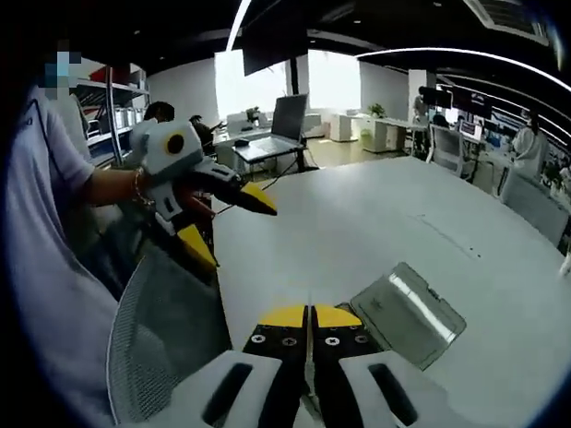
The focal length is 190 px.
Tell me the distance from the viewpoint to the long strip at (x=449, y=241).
In camera coordinates, the long strip at (x=449, y=241) has a depth of 38.8 cm.
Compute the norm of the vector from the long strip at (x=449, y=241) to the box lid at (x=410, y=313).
The segment joining the long strip at (x=449, y=241) and the box lid at (x=410, y=313) has a length of 32.8 cm.
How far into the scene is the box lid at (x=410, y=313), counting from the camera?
The box lid at (x=410, y=313) sits 21.4 cm from the camera.
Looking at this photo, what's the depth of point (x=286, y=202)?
Seen from the camera, point (x=286, y=202) lies at a depth of 63.7 cm.
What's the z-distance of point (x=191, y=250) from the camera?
Along the camera's viewing axis, point (x=191, y=250) is 16.4 cm out.
